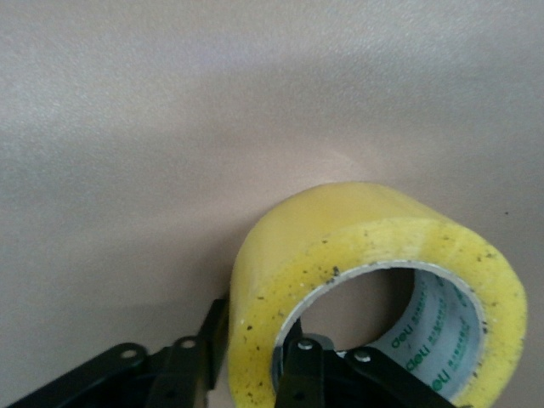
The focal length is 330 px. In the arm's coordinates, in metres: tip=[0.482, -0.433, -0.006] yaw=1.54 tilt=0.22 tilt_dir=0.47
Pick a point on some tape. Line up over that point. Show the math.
Tape: pixel (457, 335)
Spot straight below the gripper: (253, 332)
Offset right in the image ≈ 0.083 m
Offset up in the image ≈ 0.016 m
Image right, in the arm's axes = (cos(yaw), sin(yaw)) = (cos(1.54), sin(1.54)) = (0.031, 1.000)
Image up, in the arm's axes = (-sin(yaw), cos(yaw)) = (-1.000, 0.031)
Move = offset right × image right + offset up × image up = 0.083 × (0.031, 1.000) + 0.016 × (-1.000, 0.031) = (-0.013, 0.083) m
Target = tip + move = (0.482, -0.433) + (-0.013, 0.083) = (0.469, -0.350) m
Length of the move = √((-0.013)² + 0.083²) = 0.084 m
Lined up before moving (within 0.02 m)? 0.084 ≥ 0.02, so no
